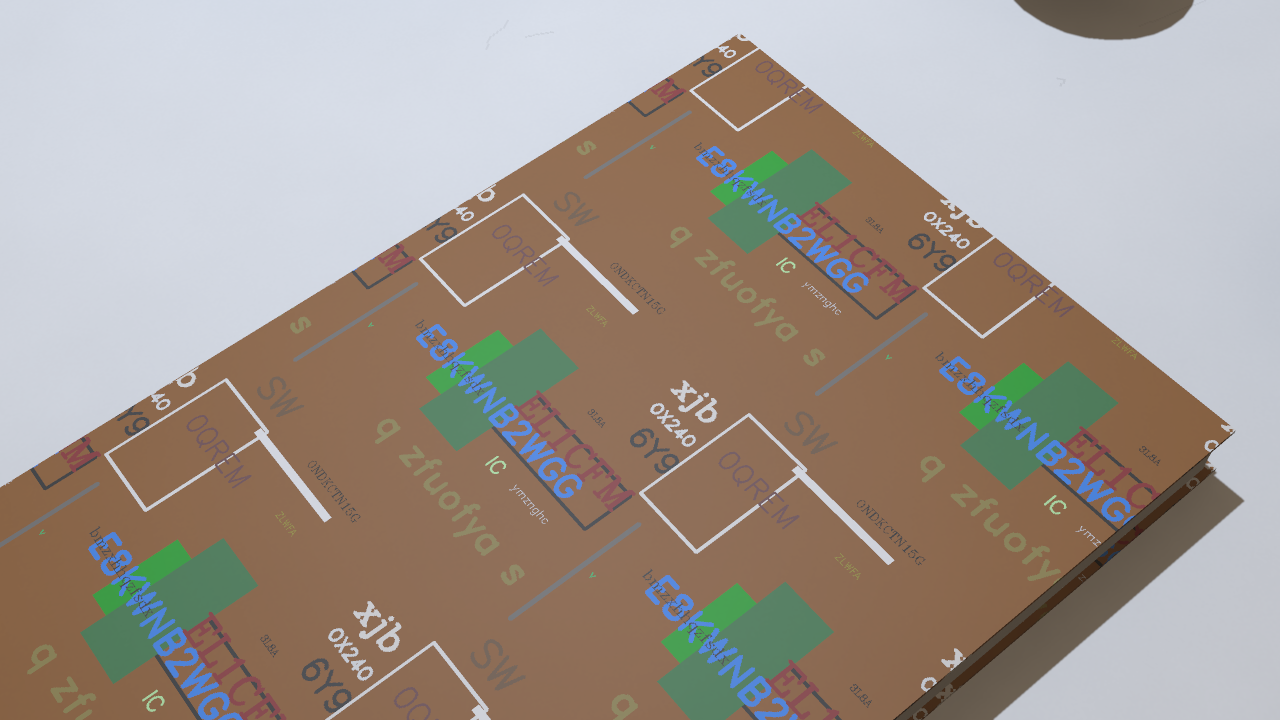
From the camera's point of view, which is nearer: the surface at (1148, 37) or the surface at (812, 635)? the surface at (812, 635)
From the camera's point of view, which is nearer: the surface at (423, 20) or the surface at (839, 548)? the surface at (839, 548)
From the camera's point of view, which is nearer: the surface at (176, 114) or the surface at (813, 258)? the surface at (813, 258)
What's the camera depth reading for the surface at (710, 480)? 10.9 inches
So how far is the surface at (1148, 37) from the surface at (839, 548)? 6.4 inches
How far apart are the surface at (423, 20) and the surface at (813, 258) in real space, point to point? 4.9 inches
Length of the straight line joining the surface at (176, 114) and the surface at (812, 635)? 7.8 inches
